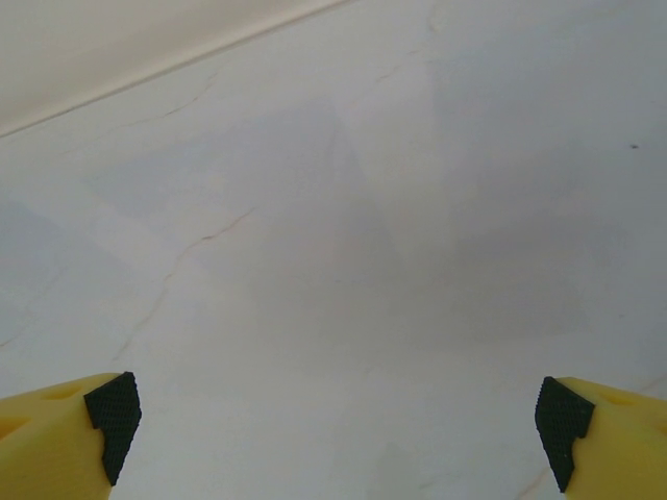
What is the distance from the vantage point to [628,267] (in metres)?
0.212

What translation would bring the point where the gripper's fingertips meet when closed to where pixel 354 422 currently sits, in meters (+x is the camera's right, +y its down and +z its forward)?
(0.011, 0.060, 0.127)

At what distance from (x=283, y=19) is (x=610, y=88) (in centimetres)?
31.7

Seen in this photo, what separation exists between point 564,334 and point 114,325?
30.0cm

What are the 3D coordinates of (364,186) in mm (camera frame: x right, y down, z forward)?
(23, -45, 290)

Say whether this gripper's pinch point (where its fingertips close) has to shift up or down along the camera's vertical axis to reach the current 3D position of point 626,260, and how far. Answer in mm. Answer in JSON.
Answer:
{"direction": "up", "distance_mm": 28}

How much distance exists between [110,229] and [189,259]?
0.326ft

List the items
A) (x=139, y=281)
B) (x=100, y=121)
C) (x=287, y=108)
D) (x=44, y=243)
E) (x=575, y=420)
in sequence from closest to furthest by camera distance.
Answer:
(x=575, y=420) < (x=139, y=281) < (x=287, y=108) < (x=44, y=243) < (x=100, y=121)

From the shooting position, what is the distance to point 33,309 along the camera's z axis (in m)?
0.342

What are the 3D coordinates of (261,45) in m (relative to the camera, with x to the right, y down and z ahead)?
(-0.071, -0.206, 0.409)

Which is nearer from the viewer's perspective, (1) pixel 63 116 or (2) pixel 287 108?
(2) pixel 287 108

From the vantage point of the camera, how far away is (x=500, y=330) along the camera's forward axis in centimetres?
21.8

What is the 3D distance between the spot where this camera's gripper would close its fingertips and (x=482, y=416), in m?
0.141

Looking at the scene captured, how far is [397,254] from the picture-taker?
0.847 ft

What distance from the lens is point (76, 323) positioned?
1.047 feet

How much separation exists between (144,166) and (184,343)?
0.192 m

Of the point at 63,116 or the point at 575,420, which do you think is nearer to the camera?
the point at 575,420

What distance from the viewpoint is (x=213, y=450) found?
0.239m

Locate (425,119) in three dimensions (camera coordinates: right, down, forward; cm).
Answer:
(6.9, -9.6, 30.0)

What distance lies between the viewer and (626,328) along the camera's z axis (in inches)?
7.87

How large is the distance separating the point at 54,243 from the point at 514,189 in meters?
0.389

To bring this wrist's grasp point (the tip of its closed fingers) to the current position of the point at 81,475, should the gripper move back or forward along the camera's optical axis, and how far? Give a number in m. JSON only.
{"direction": "back", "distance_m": 0.018}

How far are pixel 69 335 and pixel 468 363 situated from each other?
294 millimetres

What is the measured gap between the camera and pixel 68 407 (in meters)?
0.073

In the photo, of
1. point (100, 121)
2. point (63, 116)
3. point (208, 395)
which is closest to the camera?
point (208, 395)

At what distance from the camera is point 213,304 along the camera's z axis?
0.938 ft

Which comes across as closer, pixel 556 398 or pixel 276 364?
pixel 556 398
